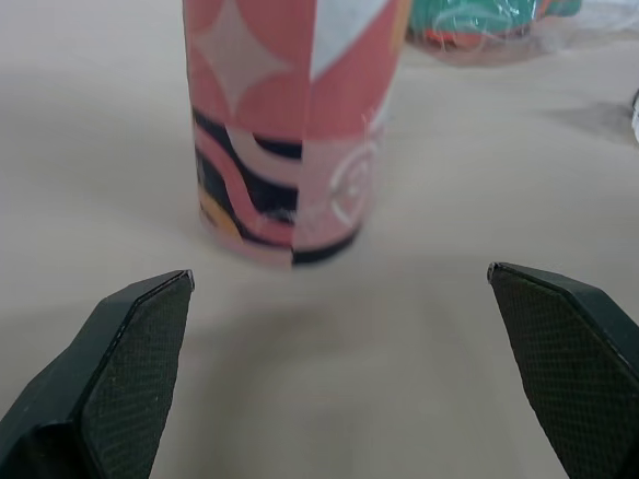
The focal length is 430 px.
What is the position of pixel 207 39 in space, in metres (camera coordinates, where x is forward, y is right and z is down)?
(0.115, -0.030, -0.054)

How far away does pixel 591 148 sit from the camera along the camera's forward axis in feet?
0.83

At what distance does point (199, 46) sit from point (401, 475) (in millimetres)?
118

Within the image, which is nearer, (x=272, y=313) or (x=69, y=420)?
(x=69, y=420)

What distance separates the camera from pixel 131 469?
6.6cm

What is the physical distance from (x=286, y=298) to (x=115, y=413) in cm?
7.4

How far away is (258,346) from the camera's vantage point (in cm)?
11.5

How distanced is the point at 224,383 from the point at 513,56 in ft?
1.29

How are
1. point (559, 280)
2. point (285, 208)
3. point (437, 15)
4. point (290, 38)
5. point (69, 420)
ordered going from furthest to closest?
1. point (437, 15)
2. point (285, 208)
3. point (290, 38)
4. point (559, 280)
5. point (69, 420)

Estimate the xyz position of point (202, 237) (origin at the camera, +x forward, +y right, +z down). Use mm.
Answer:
(148, -40, -1)

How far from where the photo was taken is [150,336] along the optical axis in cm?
7.7

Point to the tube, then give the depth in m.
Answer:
[290,114], 0.118 m

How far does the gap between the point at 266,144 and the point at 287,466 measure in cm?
8.3

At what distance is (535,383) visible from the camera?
0.274 ft

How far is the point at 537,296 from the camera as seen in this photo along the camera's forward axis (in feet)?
0.27

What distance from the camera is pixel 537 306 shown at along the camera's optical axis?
8.4 cm

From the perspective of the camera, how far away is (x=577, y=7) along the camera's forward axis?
1.397 ft
